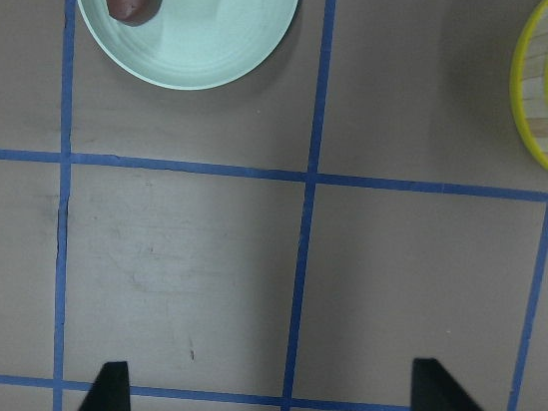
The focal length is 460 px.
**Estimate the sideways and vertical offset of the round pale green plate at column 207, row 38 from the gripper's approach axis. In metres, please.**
To line the gripper up with the round pale green plate at column 207, row 38 in its own frame, it should move 0.035 metres to the left and 0.184 metres up.

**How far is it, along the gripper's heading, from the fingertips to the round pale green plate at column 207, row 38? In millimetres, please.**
To be level with the round pale green plate at column 207, row 38, the gripper must still advance 293 millimetres.

